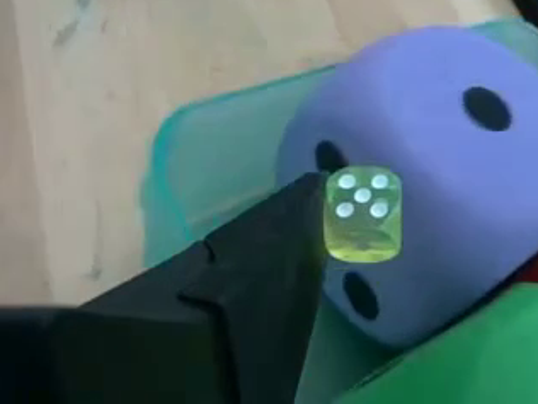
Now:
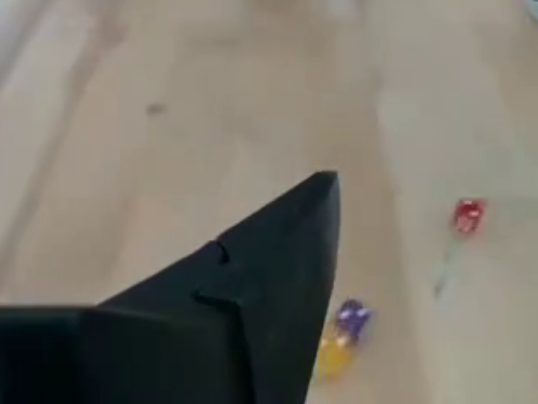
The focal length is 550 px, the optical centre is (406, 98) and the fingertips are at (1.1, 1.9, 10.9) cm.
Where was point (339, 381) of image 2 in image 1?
out of view
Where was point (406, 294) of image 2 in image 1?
[12, 37]
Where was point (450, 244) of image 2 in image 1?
out of view
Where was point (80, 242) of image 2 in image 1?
out of view
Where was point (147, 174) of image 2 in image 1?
out of view
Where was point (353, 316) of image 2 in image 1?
out of view
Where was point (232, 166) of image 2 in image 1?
out of view
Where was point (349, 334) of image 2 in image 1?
out of view
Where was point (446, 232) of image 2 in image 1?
out of view
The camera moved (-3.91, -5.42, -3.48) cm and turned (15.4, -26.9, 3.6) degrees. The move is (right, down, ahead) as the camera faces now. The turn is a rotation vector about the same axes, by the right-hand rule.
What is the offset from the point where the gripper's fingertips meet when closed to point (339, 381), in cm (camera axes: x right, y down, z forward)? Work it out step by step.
Match in image 1: out of view, so can't triangulate
Depth ≈ 23.7 cm
Right of the camera = (x - centre x) * depth / focal length = (339 - 406) * 23.7 / 550 = -2.9 cm
Down from the camera = (y - centre y) * depth / focal length = (381 - 98) * 23.7 / 550 = 12.2 cm
Offset = (right, down, depth) - fingertips = (-2.9, 12.2, 23.7) - (1.1, 1.9, 10.9) = (-4.0, 10.3, 12.8) cm
If I closed now, would that point be between the fingertips? no
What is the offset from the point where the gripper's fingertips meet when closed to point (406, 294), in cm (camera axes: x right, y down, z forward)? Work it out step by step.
Match in image 1: (12, 37)
Lens distortion: small
With the camera's turn undone = (12, 37) rotated by (-15.4, 26.9, -3.6) degrees = (322, 199)
Disparity in y = 199 - 294 = -95 px
Pixels from centre = 199 - 98 = 101 px
Depth = (focal length * move down - pixels from centre * move ahead) / disparity = (550 * (-5.42) - 101 * (-3.48)) / (-95) = (-2981 - (-351.48)) / (-95) = -2629.52 / (-95) = 27.7 cm
Right of the camera = (x - centre x) * depth / focal length = (406 - 406) * 27.7 / 550 = 0.0 cm
Down from the camera = (y - centre y) * depth / focal length = (294 - 98) * 27.7 / 550 = 9.9 cm
Offset = (right, down, depth) - fingertips = (0.0, 9.9, 27.7) - (1.1, 1.9, 10.9) = (-1.1, 8.0, 16.8) cm
If I closed now, would that point be between the fingertips? no
